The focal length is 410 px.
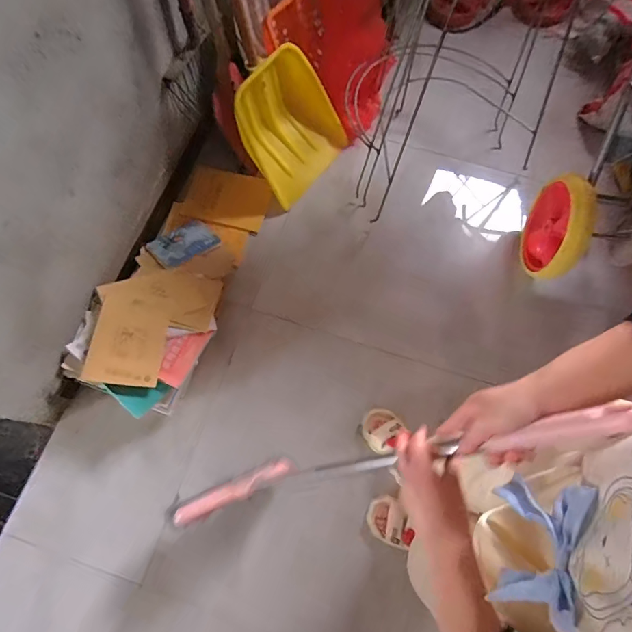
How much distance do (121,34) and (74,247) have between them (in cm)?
52.1

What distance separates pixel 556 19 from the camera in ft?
5.53

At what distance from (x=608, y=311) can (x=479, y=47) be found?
3.381 feet

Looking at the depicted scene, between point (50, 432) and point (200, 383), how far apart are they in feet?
1.53

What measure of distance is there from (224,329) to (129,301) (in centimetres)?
26.8

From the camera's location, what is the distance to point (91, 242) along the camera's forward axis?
1092 millimetres

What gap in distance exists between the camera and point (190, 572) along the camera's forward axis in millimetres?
1063

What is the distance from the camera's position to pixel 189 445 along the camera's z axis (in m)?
1.21

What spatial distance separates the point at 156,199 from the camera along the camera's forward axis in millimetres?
1311

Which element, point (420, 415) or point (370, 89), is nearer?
point (420, 415)

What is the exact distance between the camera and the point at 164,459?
3.828 ft

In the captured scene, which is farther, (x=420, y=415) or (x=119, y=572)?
(x=420, y=415)

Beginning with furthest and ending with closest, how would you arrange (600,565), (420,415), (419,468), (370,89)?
(370,89) > (420,415) > (419,468) > (600,565)

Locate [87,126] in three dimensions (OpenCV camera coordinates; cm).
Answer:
(-54.0, -44.8, 97.8)

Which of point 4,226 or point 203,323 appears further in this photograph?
point 203,323

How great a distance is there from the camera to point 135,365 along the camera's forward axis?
3.505 ft

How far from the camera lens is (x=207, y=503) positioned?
0.91 m

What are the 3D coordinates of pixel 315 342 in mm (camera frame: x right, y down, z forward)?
(-1, 81, 1279)

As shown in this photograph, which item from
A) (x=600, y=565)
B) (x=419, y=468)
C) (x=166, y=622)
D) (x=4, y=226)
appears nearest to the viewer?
(x=600, y=565)

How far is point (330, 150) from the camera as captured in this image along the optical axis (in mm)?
1509

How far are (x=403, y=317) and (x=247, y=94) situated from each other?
0.85 meters

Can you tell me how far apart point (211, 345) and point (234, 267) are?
260mm

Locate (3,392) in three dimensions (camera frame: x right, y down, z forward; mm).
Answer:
(-713, 174, 947)
